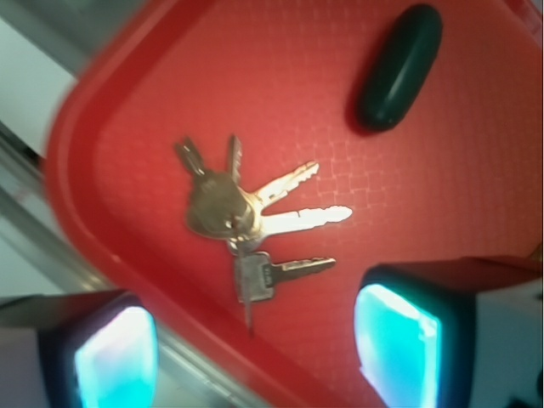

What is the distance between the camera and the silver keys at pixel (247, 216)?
Approximately 13.0 cm
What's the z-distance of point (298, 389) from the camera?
Approximately 13.0 cm
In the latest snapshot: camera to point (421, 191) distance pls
Approximately 14.0 cm
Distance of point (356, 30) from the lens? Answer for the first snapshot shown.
Approximately 13.8 cm
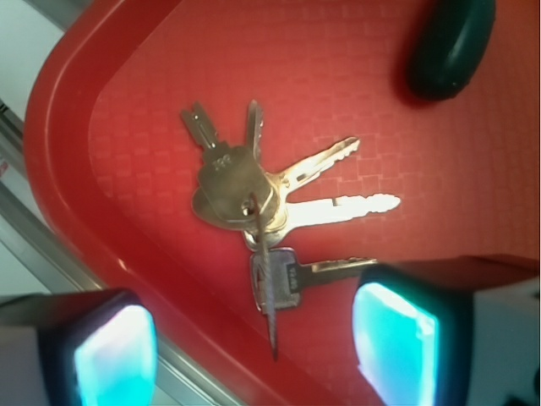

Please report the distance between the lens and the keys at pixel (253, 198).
Approximately 10.2 cm
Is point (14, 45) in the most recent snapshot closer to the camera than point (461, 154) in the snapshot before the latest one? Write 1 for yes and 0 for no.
1
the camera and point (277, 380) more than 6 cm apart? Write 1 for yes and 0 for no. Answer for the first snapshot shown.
1
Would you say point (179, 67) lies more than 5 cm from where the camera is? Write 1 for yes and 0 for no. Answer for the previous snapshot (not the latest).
1
